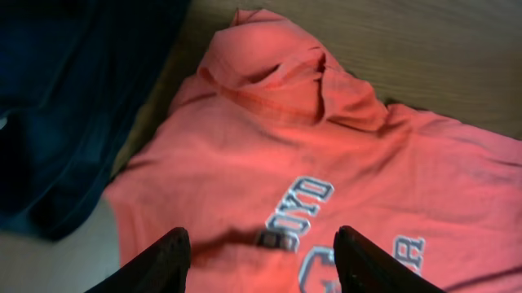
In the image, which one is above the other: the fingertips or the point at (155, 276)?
The fingertips.

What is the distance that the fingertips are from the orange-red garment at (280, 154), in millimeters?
169 millimetres.

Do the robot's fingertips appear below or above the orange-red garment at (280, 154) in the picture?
Below.

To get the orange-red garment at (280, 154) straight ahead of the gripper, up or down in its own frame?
Down.

